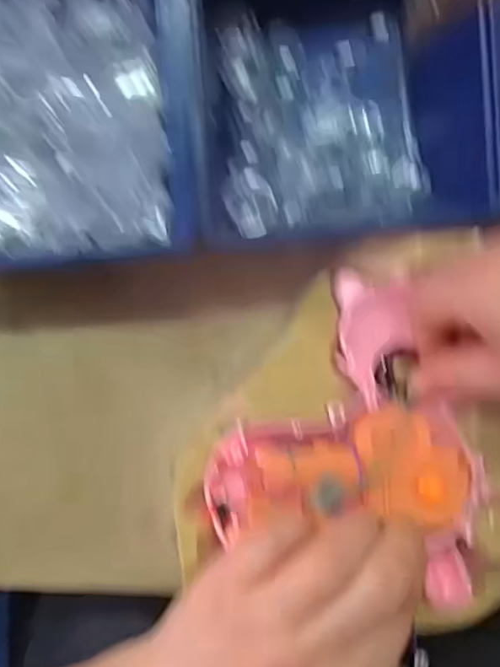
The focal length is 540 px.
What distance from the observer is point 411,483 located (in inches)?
9.24

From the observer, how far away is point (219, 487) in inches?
9.69

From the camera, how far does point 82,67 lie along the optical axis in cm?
26.0

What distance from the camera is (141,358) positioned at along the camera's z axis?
0.299 meters

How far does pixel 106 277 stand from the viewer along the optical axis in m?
0.300

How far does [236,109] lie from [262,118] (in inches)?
0.61

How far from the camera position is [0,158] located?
0.812 feet

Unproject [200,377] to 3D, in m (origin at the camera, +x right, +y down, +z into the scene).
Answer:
(-0.028, 0.024, 0.300)

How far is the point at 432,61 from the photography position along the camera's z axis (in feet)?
1.010

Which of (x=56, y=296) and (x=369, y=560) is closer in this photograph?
(x=369, y=560)

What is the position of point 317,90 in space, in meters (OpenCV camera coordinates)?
(0.038, -0.137, 0.305)

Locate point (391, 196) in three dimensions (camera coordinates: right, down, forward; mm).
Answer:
(77, -75, 301)

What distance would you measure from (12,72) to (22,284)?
108 millimetres

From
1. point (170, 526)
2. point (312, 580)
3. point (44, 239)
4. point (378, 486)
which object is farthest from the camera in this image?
point (170, 526)

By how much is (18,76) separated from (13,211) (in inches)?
2.58

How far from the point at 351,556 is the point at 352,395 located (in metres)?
0.080

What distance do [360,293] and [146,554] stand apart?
0.577 ft

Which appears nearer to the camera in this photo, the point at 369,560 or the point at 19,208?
the point at 369,560

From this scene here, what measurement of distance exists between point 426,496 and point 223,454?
88 mm

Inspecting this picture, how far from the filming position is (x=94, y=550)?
0.930 ft

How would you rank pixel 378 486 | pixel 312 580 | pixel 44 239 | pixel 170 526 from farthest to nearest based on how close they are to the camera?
pixel 170 526 → pixel 44 239 → pixel 378 486 → pixel 312 580

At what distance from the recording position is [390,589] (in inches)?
7.30

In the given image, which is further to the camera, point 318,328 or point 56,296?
point 56,296
